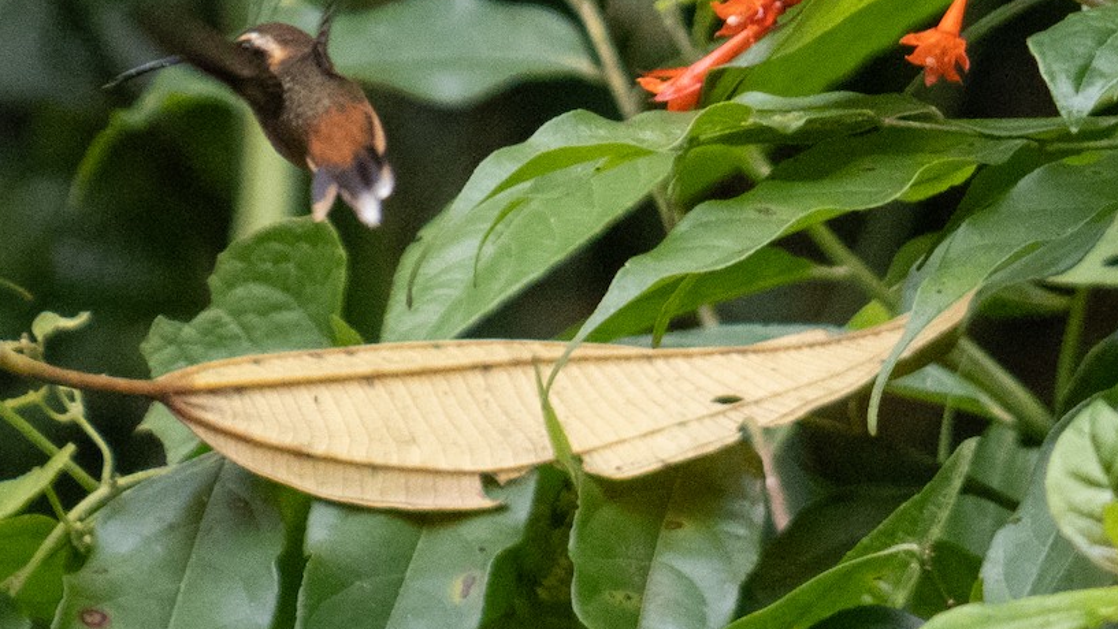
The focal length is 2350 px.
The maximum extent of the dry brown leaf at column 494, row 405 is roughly 24 centimeters.
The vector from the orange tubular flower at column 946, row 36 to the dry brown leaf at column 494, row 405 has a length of 15 centimeters.
